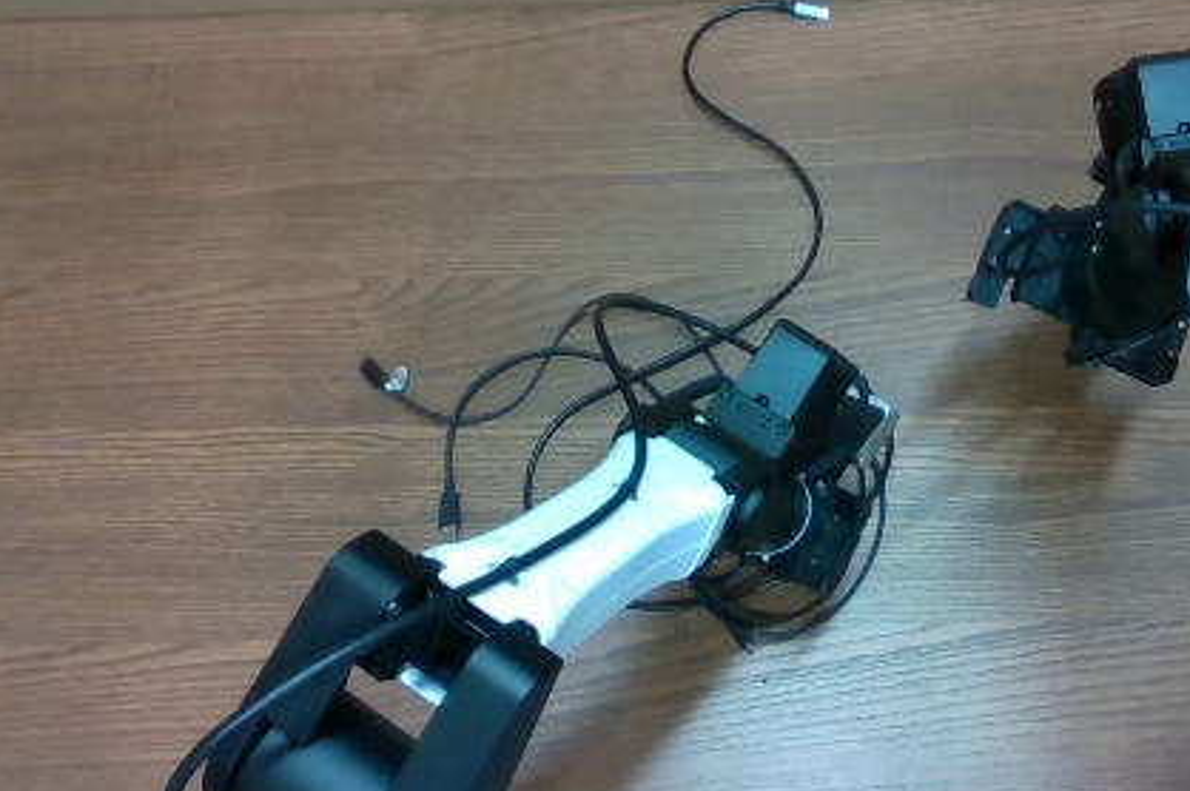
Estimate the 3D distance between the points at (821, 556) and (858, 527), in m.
0.03
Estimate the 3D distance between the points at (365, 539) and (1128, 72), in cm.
48.2
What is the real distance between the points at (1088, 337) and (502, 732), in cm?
48.8
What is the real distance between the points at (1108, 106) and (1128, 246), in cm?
10.6
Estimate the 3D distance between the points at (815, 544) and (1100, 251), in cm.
24.3
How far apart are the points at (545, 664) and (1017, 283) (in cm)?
44.5
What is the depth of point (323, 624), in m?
0.47
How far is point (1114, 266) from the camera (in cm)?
73.4
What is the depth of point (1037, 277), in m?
0.79
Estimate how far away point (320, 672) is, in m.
0.47
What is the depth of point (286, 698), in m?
0.47
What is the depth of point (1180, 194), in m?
0.62
